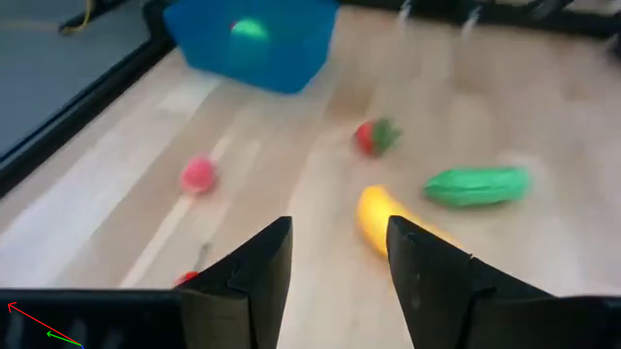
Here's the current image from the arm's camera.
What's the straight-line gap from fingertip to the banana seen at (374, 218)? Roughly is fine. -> Estimated at 135 millimeters.
